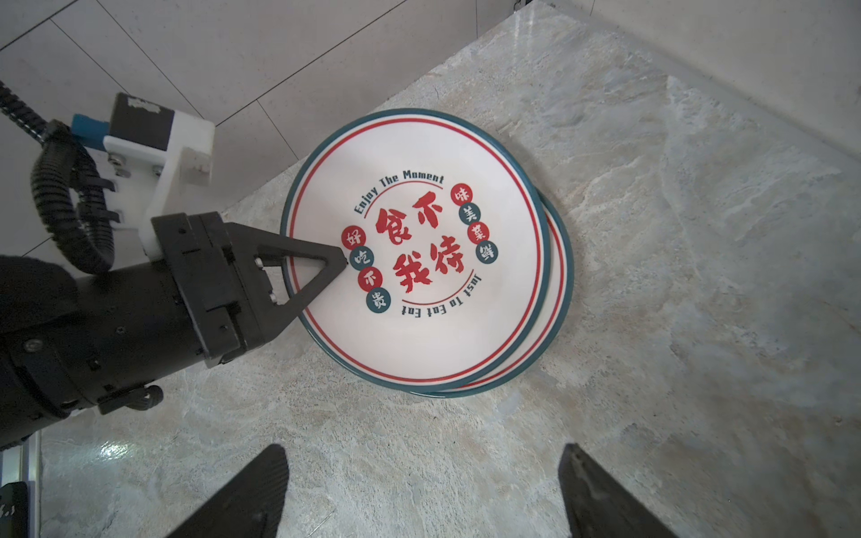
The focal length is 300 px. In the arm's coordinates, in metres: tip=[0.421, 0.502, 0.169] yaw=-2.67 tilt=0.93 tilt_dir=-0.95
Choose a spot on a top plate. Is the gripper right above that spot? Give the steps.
Top plate: pixel (419, 251)
Spot straight below the gripper: (450, 453)
Error right in the picture ≈ -0.012 m
Error up in the picture ≈ 0.133 m
Picture right, in the arm's axes = (cos(yaw), sin(yaw)) = (cos(-2.67), sin(-2.67)) = (-0.891, -0.454)
Picture up, in the arm's axes = (-sin(yaw), cos(yaw)) = (0.454, -0.891)
Move = error right · picture right + error up · picture up = -0.012 · (-0.891, -0.454) + 0.133 · (0.454, -0.891) = (0.071, -0.113) m
Goal = tip + move = (0.421, 0.502) + (0.071, -0.113) = (0.492, 0.389) m
Length of the move = √(0.071² + (-0.113)²) = 0.133 m
Lined up (within 0.02 m)? 0.133 ≥ 0.02, so no
